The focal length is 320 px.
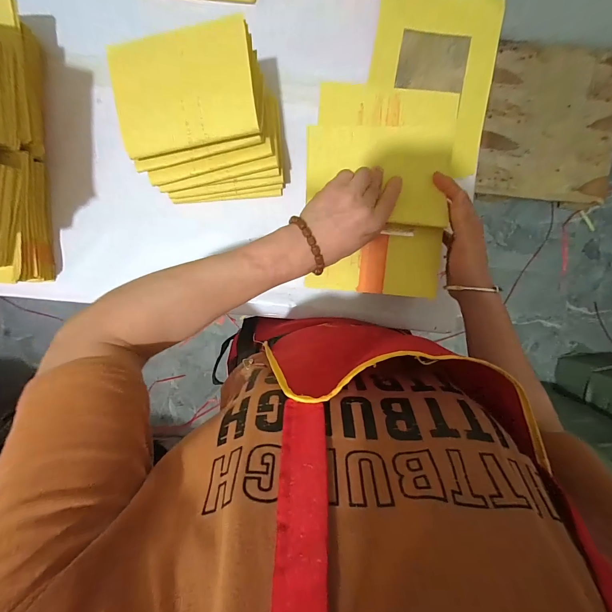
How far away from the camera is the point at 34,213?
1.389 feet

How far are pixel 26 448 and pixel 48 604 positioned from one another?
9.5 centimetres

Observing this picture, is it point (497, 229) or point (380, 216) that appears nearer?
point (380, 216)

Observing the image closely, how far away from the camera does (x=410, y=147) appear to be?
0.353 meters

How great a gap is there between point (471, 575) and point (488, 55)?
560mm

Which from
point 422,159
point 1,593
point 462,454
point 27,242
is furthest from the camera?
point 27,242

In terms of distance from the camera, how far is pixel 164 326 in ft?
0.874

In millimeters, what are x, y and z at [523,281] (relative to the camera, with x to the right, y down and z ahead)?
(928, -104, 1369)

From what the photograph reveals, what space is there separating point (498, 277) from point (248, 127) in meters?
1.371

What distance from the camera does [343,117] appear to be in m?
0.357

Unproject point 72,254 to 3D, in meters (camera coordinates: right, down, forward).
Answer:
(-0.339, -0.074, 0.464)

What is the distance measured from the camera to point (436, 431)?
0.642 ft

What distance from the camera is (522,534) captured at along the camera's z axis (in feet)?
0.500

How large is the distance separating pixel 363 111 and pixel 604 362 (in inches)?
67.34

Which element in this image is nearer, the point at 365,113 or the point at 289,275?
the point at 289,275

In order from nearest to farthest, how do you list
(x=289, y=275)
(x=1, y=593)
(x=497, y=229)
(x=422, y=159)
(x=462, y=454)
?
(x=1, y=593)
(x=462, y=454)
(x=289, y=275)
(x=422, y=159)
(x=497, y=229)

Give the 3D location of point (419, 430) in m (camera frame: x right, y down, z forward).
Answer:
(0.070, 0.077, 0.198)

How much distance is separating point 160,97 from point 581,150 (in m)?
1.526

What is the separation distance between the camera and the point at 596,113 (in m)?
1.188

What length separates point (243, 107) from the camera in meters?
0.324

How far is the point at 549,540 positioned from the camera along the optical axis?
0.155 m

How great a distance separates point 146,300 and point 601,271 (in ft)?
5.789

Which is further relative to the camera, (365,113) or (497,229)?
(497,229)
